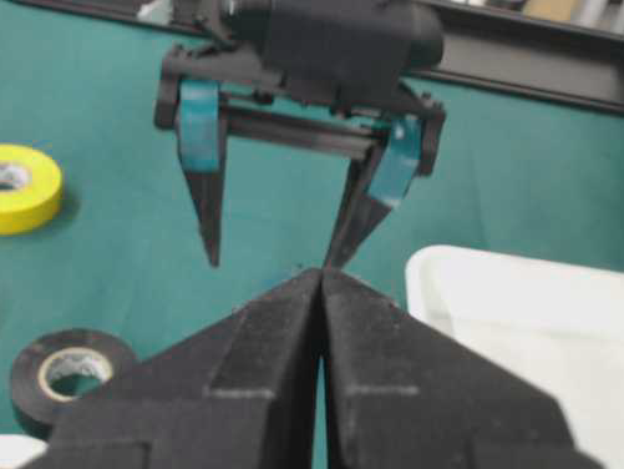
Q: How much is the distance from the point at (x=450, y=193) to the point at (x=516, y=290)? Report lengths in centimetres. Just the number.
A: 13.6
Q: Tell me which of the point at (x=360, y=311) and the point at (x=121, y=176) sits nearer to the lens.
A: point at (x=360, y=311)
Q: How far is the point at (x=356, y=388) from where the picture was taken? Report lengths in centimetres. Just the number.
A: 8.6
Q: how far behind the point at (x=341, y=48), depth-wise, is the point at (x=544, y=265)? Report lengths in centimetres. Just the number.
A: 20.1
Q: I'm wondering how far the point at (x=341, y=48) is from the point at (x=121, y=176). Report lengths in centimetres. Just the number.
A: 29.9
